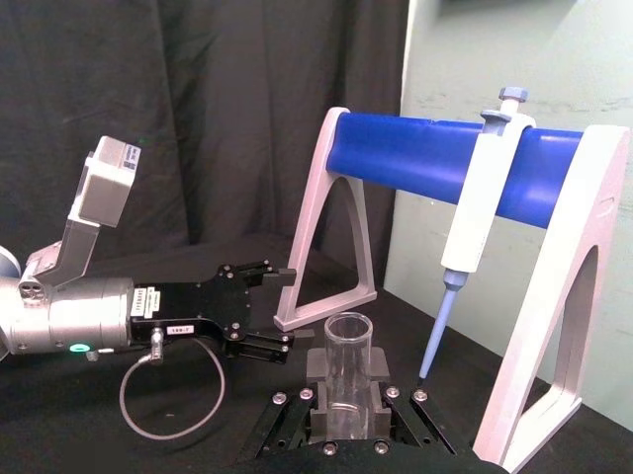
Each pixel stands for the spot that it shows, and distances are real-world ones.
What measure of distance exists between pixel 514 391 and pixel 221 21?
703 mm

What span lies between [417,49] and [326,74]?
0.211 m

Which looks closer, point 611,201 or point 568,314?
point 611,201

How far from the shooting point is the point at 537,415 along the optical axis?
0.372 metres

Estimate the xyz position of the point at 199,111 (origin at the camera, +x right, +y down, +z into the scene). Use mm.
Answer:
(-215, -234, 716)

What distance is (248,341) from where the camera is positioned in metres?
0.328

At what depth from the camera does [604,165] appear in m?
0.244

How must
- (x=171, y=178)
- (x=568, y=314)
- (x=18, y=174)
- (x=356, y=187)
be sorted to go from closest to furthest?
(x=568, y=314)
(x=356, y=187)
(x=18, y=174)
(x=171, y=178)

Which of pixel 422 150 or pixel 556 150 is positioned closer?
pixel 556 150

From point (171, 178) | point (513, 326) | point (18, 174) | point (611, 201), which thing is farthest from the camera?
point (513, 326)

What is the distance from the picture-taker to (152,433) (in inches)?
14.07

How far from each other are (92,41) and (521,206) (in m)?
0.628

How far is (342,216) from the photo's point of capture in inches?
38.17

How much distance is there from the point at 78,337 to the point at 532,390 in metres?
0.447

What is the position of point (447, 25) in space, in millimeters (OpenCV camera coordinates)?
(259, -419, 760)

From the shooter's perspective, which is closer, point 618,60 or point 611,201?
point 611,201

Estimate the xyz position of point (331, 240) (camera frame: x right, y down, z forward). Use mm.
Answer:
(41, 7, 986)

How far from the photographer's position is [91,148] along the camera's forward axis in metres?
0.630

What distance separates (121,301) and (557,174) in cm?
34.2

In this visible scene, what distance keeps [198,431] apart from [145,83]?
54.2 cm

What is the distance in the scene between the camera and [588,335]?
338mm

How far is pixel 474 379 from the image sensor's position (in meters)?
0.448

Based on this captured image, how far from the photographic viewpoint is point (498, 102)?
711mm
